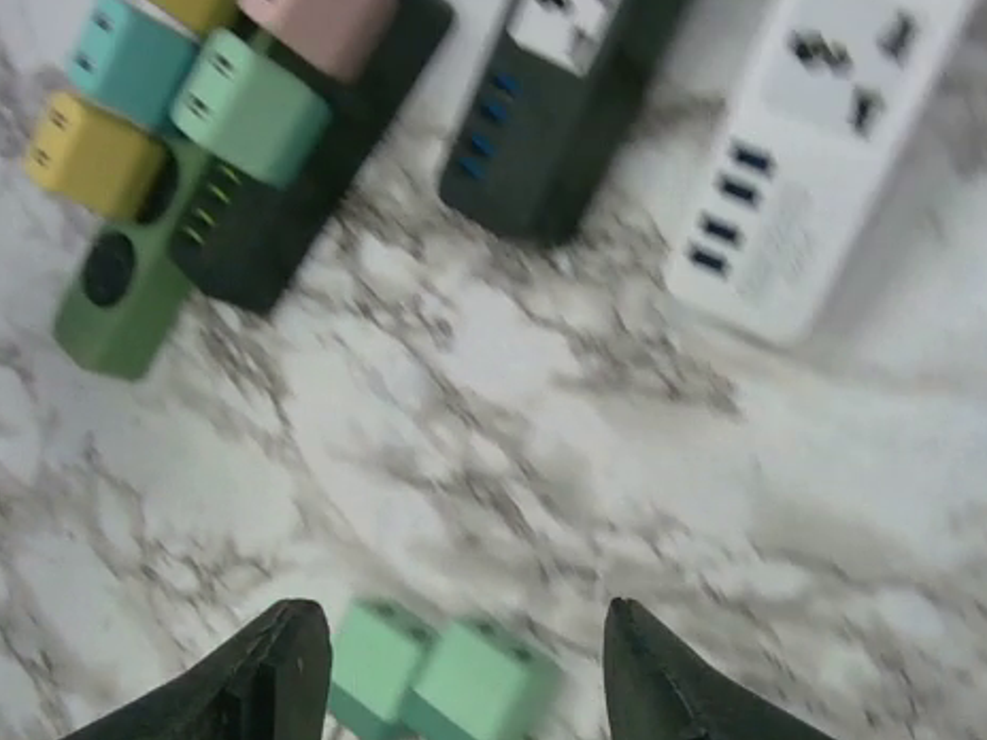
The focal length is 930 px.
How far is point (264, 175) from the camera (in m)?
0.369
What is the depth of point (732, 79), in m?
0.322
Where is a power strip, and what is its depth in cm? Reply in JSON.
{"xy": [856, 41], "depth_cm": 24.9}
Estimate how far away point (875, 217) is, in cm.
29.7
